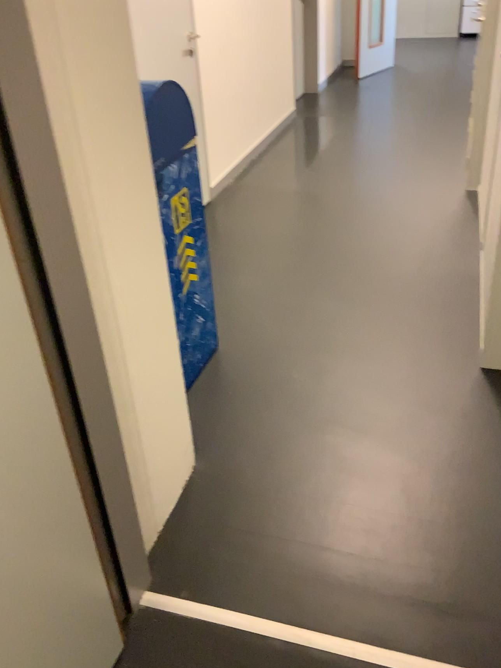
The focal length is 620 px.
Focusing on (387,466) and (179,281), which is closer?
(387,466)

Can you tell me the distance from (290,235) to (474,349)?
4.78ft

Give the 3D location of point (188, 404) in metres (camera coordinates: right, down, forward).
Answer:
(-0.23, 0.26, 2.27)

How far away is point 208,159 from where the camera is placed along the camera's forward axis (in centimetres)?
410

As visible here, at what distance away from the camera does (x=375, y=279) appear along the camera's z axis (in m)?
3.07

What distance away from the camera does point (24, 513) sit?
42.1 inches

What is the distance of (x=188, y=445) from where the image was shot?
6.35 feet

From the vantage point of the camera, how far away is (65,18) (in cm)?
110

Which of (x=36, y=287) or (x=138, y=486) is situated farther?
(x=138, y=486)

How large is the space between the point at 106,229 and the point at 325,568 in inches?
41.0

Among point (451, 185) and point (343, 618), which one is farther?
point (451, 185)

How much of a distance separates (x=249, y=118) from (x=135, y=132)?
350 centimetres

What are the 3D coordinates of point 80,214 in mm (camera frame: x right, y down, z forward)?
(-323, -226, 1174)

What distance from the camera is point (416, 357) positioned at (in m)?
2.48

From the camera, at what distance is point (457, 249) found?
330 cm

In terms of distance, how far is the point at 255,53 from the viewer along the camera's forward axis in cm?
465

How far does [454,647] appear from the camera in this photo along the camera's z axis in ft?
4.81

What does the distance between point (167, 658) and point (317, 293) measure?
1.86m

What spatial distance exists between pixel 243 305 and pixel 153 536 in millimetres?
1404

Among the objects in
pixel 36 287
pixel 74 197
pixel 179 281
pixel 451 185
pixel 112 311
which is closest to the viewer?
pixel 36 287

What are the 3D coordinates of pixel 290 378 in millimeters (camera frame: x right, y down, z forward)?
(156, 172, 2414)

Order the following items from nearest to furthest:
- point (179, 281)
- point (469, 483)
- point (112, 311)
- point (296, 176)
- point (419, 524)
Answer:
point (112, 311), point (419, 524), point (469, 483), point (179, 281), point (296, 176)

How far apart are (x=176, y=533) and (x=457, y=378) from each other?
47.6 inches
